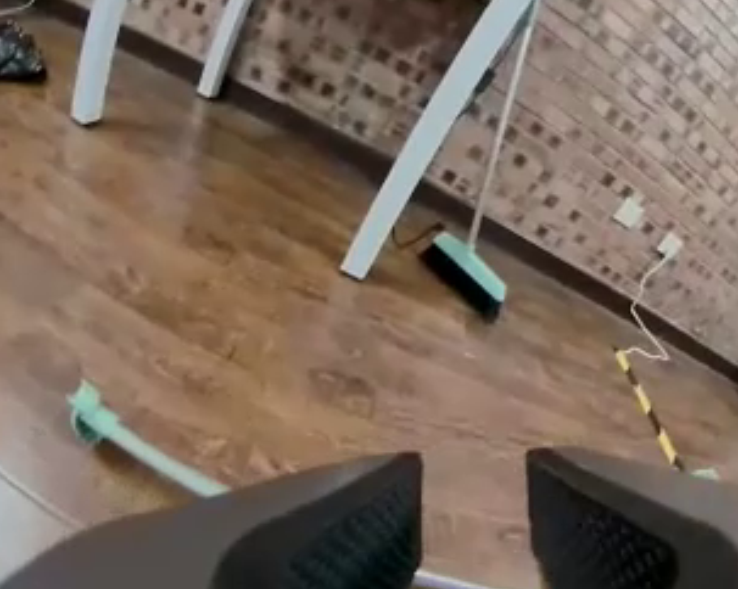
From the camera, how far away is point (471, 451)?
508mm

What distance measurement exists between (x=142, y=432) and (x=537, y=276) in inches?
46.98

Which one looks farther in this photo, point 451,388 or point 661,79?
point 661,79

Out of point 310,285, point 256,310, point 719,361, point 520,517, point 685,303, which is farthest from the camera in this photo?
point 719,361

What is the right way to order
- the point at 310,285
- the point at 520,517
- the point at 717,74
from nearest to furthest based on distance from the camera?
the point at 520,517 < the point at 310,285 < the point at 717,74

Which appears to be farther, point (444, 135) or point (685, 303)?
point (685, 303)

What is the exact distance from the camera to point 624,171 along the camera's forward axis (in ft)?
3.222

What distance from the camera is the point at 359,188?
3.494ft

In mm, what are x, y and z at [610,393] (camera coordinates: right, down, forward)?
(608, 269, 797)

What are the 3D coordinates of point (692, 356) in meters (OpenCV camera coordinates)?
(1.517, 0.332, 1.310)

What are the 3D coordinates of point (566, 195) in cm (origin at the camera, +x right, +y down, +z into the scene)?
(65.2, -33.3, 107.7)

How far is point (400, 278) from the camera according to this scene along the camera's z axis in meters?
0.795

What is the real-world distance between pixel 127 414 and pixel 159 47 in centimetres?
126.0

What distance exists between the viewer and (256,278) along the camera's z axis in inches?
23.82

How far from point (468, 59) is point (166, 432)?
2.077ft

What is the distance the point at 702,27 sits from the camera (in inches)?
26.02

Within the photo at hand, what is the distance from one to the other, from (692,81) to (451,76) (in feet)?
3.223

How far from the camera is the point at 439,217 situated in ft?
3.877

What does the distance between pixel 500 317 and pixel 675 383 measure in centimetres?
83.2

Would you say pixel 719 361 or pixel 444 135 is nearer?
pixel 444 135

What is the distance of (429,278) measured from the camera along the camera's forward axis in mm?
850

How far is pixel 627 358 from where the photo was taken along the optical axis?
100.5 cm

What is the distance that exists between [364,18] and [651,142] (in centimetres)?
100.1
